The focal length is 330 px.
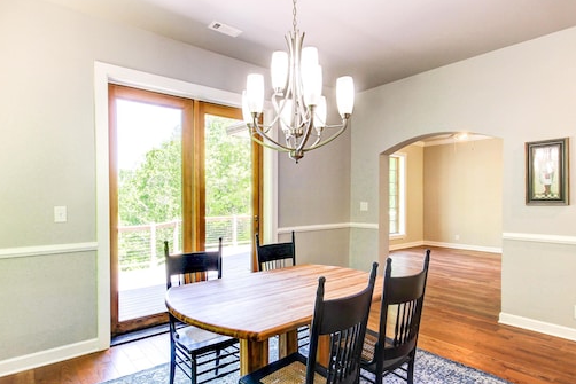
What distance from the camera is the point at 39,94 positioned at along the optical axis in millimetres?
2512

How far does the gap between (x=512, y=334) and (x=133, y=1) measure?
454cm

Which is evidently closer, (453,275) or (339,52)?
(339,52)

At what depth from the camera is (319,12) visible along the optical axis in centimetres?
280

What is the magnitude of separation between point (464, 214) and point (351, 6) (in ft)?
23.2

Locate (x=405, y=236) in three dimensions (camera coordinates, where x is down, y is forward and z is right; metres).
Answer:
(1.16, 8.60, 2.96)

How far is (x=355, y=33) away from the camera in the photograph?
10.5 ft

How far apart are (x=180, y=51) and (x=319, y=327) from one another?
308 centimetres

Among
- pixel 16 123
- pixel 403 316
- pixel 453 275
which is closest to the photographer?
pixel 403 316

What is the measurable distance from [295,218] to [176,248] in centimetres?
162

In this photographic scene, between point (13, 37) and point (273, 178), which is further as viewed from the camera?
point (273, 178)

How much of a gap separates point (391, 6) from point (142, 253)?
124 inches

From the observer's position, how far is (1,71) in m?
2.36

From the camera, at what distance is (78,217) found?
8.80 feet

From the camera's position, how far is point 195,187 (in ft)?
11.4

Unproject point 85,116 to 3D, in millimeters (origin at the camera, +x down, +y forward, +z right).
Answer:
(-649, 2734, -1748)

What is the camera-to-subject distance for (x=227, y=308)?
169 cm

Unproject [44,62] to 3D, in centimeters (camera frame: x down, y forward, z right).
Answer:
(-104, 254, -196)

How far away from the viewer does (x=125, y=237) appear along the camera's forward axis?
121 inches

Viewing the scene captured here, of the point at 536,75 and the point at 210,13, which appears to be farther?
the point at 536,75

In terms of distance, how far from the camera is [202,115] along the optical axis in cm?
359

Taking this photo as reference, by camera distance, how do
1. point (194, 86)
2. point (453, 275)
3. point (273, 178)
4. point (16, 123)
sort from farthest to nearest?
1. point (453, 275)
2. point (273, 178)
3. point (194, 86)
4. point (16, 123)

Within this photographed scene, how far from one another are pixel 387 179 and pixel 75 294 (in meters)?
4.05
